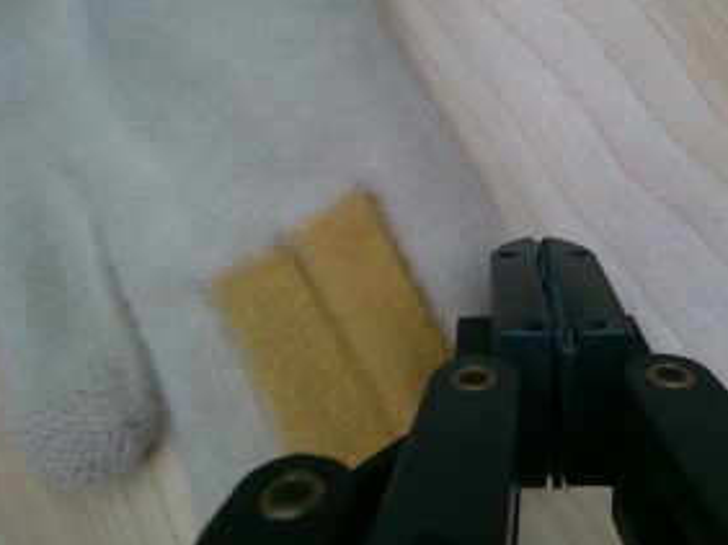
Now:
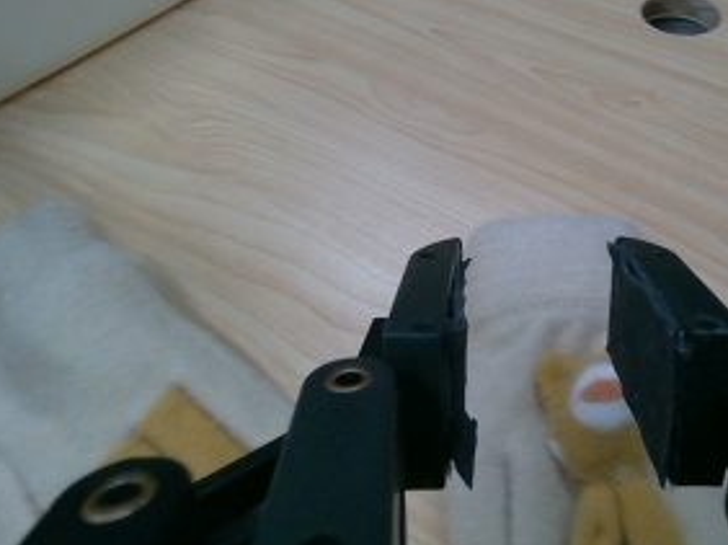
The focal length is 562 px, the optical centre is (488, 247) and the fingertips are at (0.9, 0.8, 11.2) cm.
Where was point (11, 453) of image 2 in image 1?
[90, 184]
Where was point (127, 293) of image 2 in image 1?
out of view
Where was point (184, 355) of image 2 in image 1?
[390, 137]
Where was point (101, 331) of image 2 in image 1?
[263, 35]
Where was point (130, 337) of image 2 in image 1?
[309, 66]
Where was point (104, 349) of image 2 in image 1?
[262, 73]
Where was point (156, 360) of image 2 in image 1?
[343, 128]
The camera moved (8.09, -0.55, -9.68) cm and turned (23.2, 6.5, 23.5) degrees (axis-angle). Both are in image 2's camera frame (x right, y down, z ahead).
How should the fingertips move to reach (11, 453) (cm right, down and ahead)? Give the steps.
Match in image 1: (90, 184)
Lens distortion: small
With the camera's turn undone = (90, 184) rotated by (-23.2, -6.5, -23.5) degrees = (-3, 636)
Parallax in y = 636 − 453 = 183 px
Pixels from centre = 636 − 247 = 389 px
Depth = (focal length × move down − pixels from centre × move ahead) / parallax = (562 × (-0.55) − 389 × (-9.68)) / 183 = (-309.1 − (-3765.52)) / 183 = 3456.42 / 183 = 18.9 cm
Right of the camera ≈ -16.2 cm
Down from the camera ≈ 7.0 cm
From the fingertips = (right, down, depth) − fingertips = (-16.2, 7.0, 18.9) − (0.9, 0.8, 11.2) = (-17.1, 6.2, 7.7) cm
Between the fingers? no
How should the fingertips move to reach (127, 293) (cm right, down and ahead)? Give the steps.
Match in image 1: out of view, so can't triangulate
Depth by eye ≈ 21.5 cm
Right of the camera = (x − centre x) × depth / focal length = (127 − 488) × 21.5 / 562 = -13.8 cm
Down from the camera = (y − centre y) × depth / focal length = (293 − 247) × 21.5 / 562 = 1.8 cm
From the fingertips = (right, down, depth) − fingertips = (-13.8, 1.8, 21.5) − (0.9, 0.8, 11.2) = (-14.7, 1.0, 10.3) cm
Between the fingers? no
